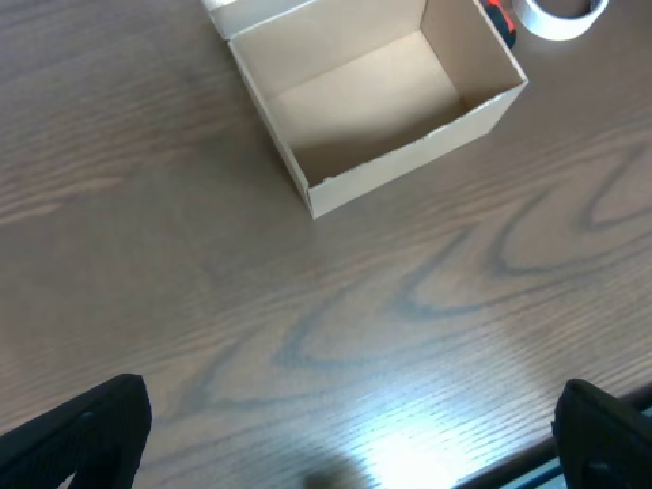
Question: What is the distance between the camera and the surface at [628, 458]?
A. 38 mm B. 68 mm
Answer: B. 68 mm

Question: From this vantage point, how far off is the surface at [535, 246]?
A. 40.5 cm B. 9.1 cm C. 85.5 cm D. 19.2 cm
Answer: A. 40.5 cm

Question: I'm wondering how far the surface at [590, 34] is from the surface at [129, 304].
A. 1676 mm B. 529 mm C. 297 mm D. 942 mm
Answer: B. 529 mm

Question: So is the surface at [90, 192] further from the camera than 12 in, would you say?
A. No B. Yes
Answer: B. Yes

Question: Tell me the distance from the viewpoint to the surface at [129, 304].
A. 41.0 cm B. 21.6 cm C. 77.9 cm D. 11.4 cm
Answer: A. 41.0 cm

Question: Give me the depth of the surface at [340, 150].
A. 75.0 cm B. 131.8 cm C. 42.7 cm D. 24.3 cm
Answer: C. 42.7 cm

